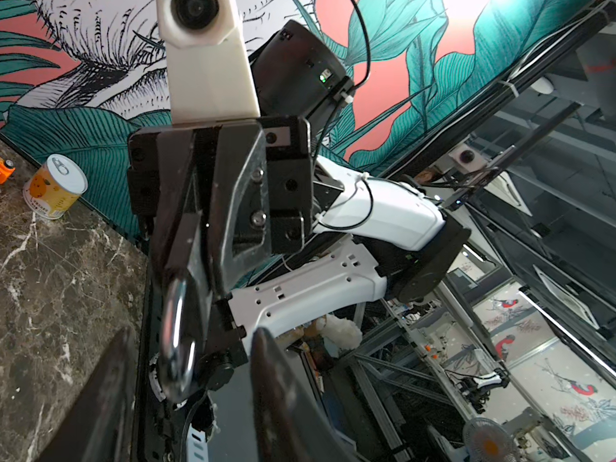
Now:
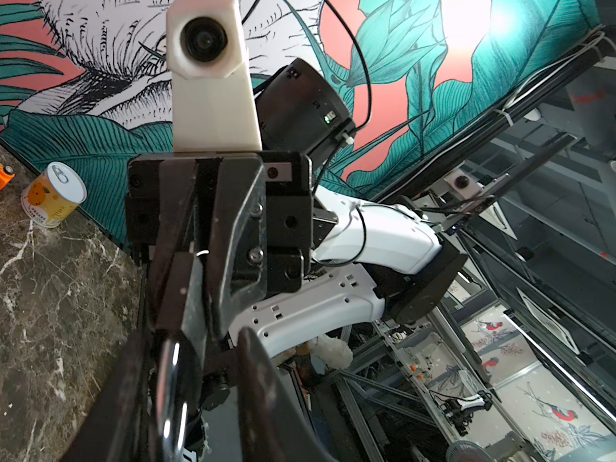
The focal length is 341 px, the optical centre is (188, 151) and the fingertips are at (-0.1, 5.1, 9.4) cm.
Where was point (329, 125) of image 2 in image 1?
[326, 85]
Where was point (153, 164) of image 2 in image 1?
[152, 136]
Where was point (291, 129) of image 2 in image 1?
[287, 92]
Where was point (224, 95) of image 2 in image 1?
[219, 62]
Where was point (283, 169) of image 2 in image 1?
[282, 133]
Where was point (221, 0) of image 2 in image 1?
out of view
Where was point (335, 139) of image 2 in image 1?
[333, 99]
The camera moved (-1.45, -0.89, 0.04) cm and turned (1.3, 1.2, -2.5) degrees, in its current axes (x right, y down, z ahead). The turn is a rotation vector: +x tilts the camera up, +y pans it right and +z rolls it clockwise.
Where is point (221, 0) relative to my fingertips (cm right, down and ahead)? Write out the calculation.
Same point in image 1: out of view, so can't triangulate
Depth by eye ≈ 15.1 cm
Right of the camera ≈ 1.4 cm
Down from the camera ≈ -6.2 cm
From the fingertips = (right, down, depth) - fingertips = (1.4, -6.2, 15.1) - (-0.1, 5.1, 9.4) = (1.5, -11.3, 5.7) cm
Between the fingers? no
